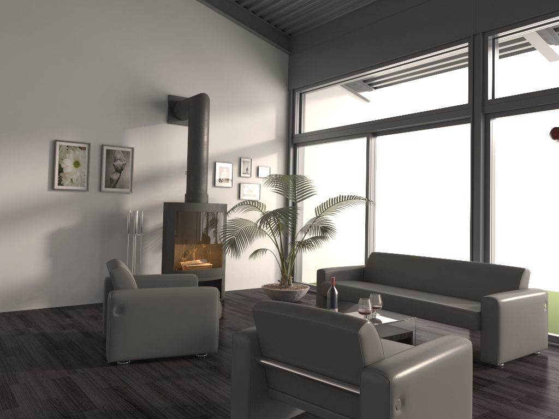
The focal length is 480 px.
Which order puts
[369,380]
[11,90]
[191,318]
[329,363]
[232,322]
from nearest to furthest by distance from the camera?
[369,380], [329,363], [191,318], [232,322], [11,90]

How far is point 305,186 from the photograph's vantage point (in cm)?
631

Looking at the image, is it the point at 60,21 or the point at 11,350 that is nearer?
the point at 11,350

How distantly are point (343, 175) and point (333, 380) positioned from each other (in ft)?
20.9

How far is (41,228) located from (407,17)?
4936 millimetres

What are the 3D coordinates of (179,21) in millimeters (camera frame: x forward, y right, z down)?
(6561, -1351, -2297)

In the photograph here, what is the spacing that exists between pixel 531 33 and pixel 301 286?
4.17m

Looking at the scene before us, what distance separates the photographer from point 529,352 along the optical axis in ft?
12.9

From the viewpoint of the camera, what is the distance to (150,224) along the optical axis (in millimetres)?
6260

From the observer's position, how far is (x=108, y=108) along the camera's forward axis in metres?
5.96

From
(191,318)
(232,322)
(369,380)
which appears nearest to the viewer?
(369,380)

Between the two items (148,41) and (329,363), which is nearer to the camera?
(329,363)

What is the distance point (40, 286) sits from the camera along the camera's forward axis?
5469mm

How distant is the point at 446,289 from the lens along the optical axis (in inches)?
184

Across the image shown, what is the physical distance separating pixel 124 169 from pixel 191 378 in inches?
134

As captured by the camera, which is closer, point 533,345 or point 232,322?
point 533,345

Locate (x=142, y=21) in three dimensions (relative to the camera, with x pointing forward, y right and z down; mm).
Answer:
(6249, -1766, -2187)

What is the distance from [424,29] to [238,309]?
154 inches

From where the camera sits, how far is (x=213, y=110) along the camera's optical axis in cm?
685

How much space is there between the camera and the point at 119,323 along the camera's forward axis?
355 cm

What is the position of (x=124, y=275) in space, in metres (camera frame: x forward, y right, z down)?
(3.71, -1.19, 0.65)

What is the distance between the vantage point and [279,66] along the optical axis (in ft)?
24.8

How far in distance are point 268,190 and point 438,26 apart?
10.9ft
